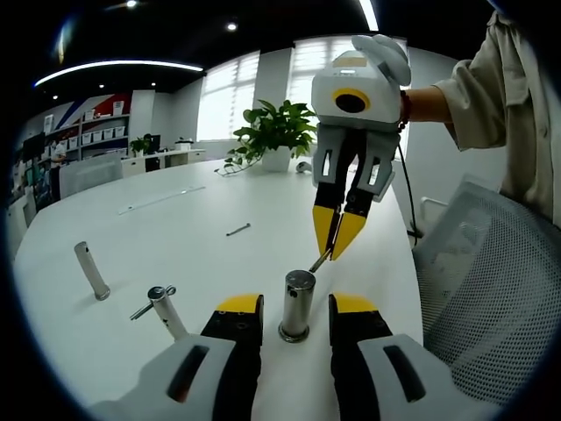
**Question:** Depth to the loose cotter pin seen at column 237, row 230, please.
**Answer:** The distance between the lens and the loose cotter pin seen at column 237, row 230 is 297 mm.

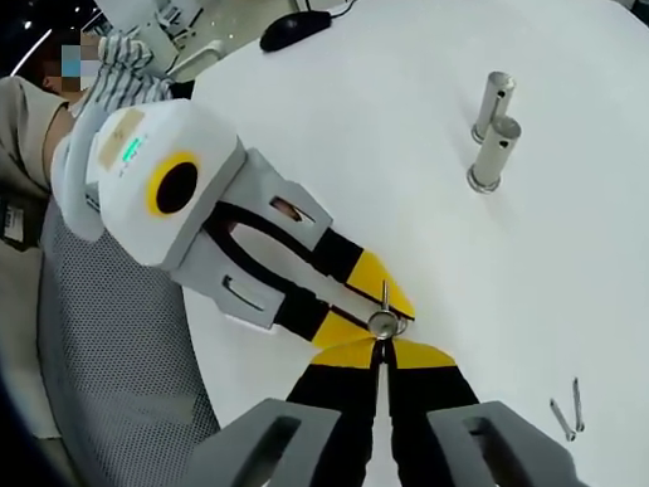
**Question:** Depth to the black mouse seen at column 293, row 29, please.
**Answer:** The distance between the lens and the black mouse seen at column 293, row 29 is 280 mm.

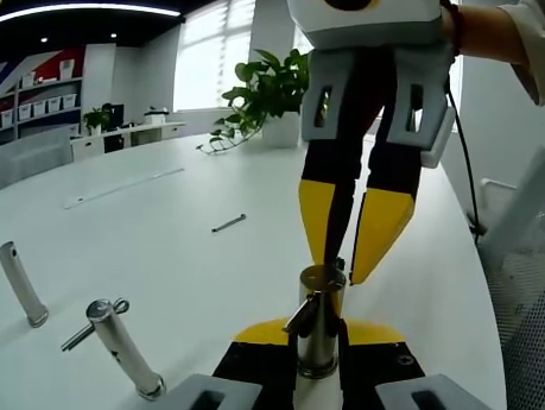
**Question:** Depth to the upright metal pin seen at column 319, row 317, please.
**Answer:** The distance between the lens and the upright metal pin seen at column 319, row 317 is 100 mm.

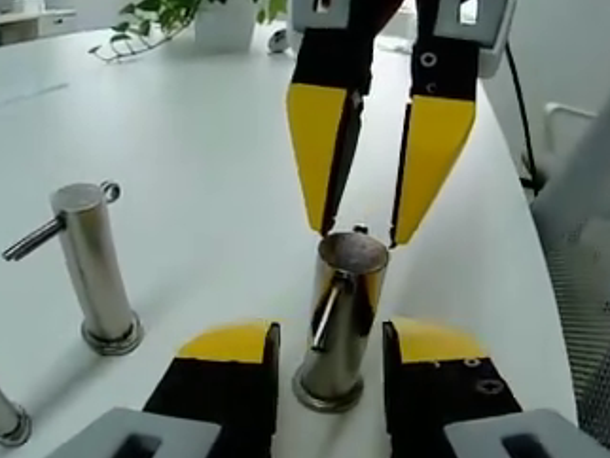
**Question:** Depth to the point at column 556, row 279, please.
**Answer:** The distance between the lens and the point at column 556, row 279 is 228 mm.

